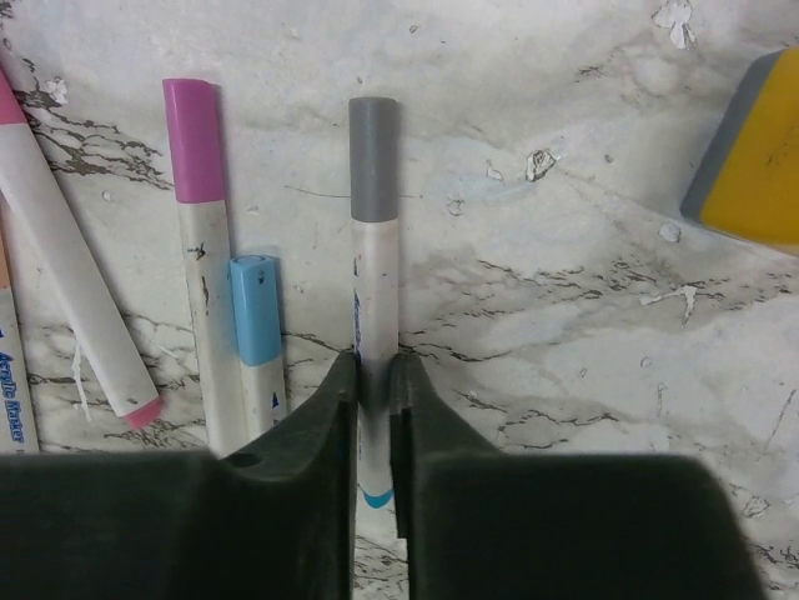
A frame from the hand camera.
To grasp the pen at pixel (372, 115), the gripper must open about 12 mm.
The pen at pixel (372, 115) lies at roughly 121 mm from the camera.
